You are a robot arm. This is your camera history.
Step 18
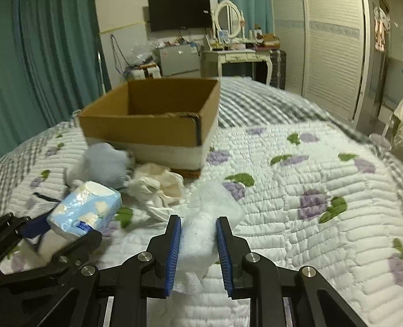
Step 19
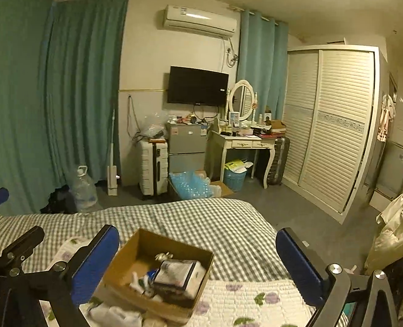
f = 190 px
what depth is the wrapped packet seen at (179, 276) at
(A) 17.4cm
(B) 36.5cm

B

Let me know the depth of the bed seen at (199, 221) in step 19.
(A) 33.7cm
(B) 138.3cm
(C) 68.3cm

C

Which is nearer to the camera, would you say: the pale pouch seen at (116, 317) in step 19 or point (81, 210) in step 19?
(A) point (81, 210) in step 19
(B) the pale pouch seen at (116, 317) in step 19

B

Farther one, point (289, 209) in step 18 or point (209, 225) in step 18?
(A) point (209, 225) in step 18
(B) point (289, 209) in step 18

B

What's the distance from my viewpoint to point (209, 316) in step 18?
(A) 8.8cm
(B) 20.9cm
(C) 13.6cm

C

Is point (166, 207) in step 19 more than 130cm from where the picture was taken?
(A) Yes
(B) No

B

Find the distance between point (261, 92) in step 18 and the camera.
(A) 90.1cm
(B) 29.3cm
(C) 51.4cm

C

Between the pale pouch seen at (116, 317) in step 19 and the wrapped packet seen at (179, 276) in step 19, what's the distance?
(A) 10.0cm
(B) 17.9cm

B

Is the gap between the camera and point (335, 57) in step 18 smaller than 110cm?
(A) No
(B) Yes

A

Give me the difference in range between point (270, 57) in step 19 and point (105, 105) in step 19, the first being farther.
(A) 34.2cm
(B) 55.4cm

A

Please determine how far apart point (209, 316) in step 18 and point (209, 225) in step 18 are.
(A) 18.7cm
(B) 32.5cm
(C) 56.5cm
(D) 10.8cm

D

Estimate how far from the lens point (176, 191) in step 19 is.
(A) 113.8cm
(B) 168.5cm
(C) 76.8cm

B

